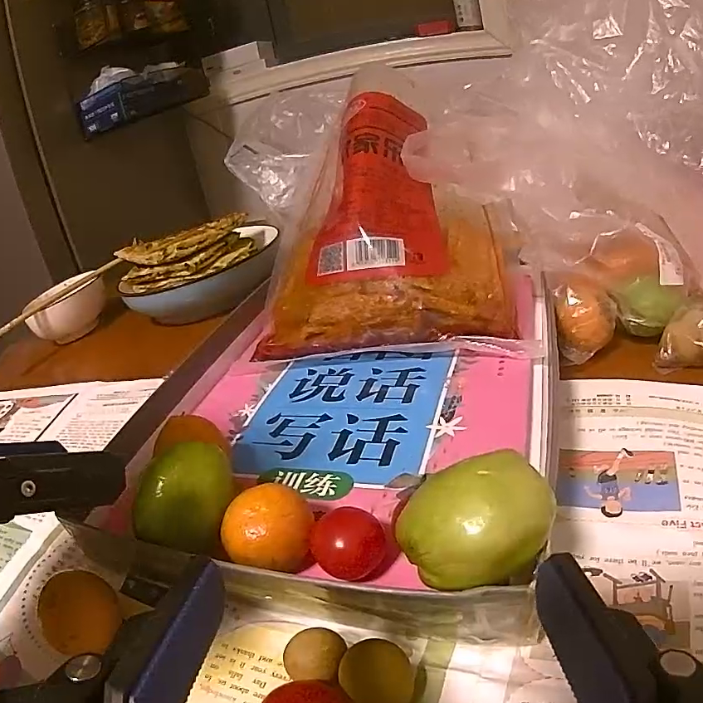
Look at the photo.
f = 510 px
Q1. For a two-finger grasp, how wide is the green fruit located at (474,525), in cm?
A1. 4.6 centimeters.

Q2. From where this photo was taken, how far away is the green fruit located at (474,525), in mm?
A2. 141 millimeters.

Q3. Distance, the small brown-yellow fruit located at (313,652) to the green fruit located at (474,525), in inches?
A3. 2.9 inches.

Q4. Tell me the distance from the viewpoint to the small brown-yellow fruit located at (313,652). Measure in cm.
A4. 16.3 centimeters.

